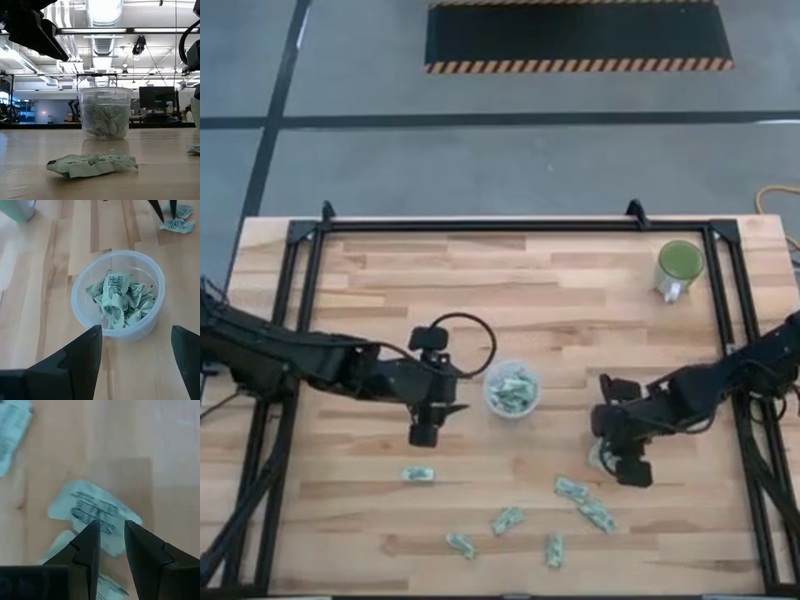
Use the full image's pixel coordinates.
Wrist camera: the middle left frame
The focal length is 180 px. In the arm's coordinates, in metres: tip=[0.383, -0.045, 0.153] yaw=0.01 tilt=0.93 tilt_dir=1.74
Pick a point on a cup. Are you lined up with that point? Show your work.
Cup: at (118, 291)
Where the gripper would land if lowered vertically: (153, 376)
Error right in the image ≈ -0.027 m
Error up in the image ≈ 0.079 m
Image right, in the arm's axes = (cos(yaw), sin(yaw)) = (cos(0.01), sin(0.01)) = (1.000, 0.010)
Image up, in the arm's axes = (-sin(yaw), cos(yaw)) = (-0.010, 1.000)
Move = error right · image right + error up · image up = -0.027 · (1.000, 0.010) + 0.079 · (-0.010, 1.000) = (-0.028, 0.079) m
Target = tip + move = (0.383, -0.045) + (-0.028, 0.079) = (0.355, 0.034) m
Length of the move = √((-0.028)² + 0.079²) = 0.084 m
Lined up (within 0.02 m)? 0.084 ≥ 0.02, so no
